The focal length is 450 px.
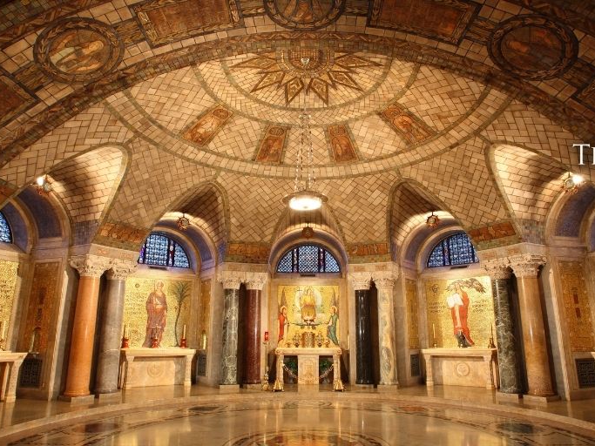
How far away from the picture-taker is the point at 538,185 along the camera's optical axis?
37.1ft

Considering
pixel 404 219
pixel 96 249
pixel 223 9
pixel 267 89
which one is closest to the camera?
pixel 223 9

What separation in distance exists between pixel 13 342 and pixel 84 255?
114 inches

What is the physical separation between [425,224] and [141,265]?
393 inches

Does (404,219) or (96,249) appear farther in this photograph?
(404,219)

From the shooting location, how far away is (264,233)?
1498cm

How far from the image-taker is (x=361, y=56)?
29.3 feet

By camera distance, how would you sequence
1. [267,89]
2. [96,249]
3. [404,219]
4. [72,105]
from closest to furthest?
[72,105] → [267,89] → [96,249] → [404,219]

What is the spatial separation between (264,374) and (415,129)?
9394 mm

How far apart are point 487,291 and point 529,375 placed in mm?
4030

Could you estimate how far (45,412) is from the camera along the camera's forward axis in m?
9.70

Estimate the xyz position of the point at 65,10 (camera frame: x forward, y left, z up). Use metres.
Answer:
(5.79, 2.93, 2.70)

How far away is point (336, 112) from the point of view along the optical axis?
11136mm

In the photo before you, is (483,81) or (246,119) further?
(246,119)

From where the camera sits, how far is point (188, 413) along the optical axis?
34.1ft

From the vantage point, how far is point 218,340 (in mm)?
15077

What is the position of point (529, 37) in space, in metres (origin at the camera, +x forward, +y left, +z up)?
(6.18, -3.25, 2.60)

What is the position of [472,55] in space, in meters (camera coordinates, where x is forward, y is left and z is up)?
(6.80, -2.69, 2.58)

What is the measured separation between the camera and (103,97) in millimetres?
7605

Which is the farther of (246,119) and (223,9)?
(246,119)

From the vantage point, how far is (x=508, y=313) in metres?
12.0

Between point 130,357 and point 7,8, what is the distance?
36.4 ft

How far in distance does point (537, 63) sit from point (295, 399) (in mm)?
10121
